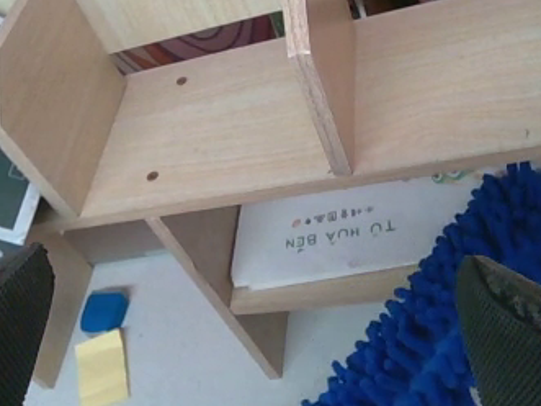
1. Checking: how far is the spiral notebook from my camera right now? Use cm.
47.2
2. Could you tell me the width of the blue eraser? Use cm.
4.6
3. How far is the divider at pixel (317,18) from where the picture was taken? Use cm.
32.9
